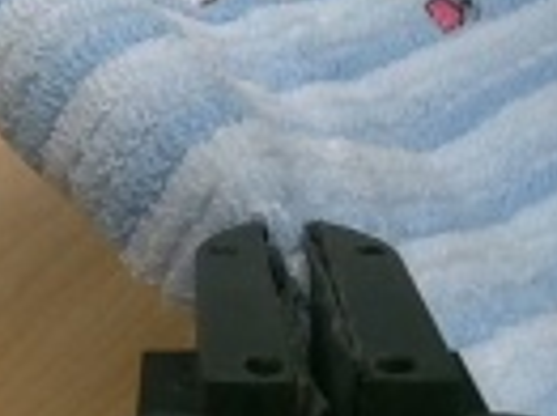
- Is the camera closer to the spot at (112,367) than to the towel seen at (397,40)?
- No
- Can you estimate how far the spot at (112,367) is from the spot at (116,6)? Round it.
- About 5 inches
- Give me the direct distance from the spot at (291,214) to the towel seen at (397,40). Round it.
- About 3 inches
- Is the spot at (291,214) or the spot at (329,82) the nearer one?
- The spot at (291,214)
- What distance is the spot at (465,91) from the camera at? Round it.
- About 7 inches
